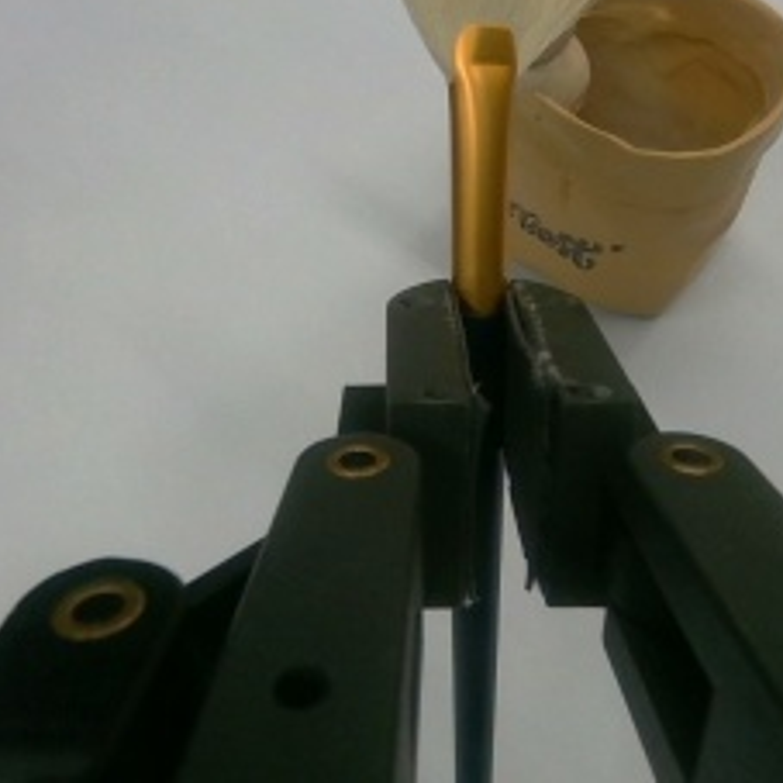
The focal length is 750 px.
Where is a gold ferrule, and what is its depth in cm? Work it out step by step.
Location: (484, 67)
Opposite edges: (471, 311), (485, 29)
Size in the image = √((485 - 471)² + (311 - 29)²) = 282 px
Actual size ≈ 3.4 cm
Distance from the camera = focal length × actual size / size in the image = 750 × 3.4 / 282 = 9.0 cm
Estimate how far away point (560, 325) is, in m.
0.094
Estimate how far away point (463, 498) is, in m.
0.079
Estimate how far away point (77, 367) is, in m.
0.255
